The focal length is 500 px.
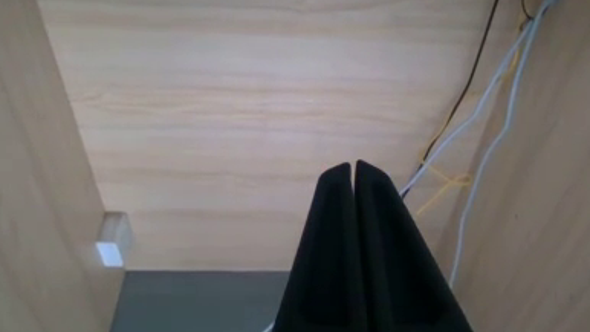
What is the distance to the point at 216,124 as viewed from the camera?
939 mm

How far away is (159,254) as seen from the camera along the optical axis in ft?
3.866

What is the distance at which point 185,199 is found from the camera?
1.065m

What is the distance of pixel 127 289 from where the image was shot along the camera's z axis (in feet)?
3.873

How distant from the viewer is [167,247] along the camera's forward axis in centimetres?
116.3

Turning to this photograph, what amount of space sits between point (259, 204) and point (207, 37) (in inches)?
15.11

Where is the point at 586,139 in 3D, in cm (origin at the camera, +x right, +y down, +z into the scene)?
(37.9, -3.2, 64.3)

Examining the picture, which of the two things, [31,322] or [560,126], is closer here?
[560,126]

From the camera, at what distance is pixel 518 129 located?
2.666ft

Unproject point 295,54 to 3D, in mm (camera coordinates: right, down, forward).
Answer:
(5, -179, 849)

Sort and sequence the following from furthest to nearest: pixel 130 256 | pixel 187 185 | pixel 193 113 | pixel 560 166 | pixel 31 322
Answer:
pixel 130 256, pixel 187 185, pixel 193 113, pixel 31 322, pixel 560 166

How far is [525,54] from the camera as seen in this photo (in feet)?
2.628

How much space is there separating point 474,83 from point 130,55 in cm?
57.3

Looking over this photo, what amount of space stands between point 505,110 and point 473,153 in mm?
133

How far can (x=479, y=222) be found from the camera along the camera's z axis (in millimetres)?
930

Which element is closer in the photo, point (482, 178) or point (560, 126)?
point (560, 126)

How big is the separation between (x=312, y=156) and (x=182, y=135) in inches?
9.73

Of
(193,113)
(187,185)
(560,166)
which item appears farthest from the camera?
(187,185)

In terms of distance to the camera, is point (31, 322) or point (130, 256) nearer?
point (31, 322)

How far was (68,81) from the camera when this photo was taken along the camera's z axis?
0.876 m

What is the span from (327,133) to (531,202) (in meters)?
0.375

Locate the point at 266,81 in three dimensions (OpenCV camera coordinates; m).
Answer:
(-0.044, -0.139, 0.881)

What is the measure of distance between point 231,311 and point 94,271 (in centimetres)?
31.5
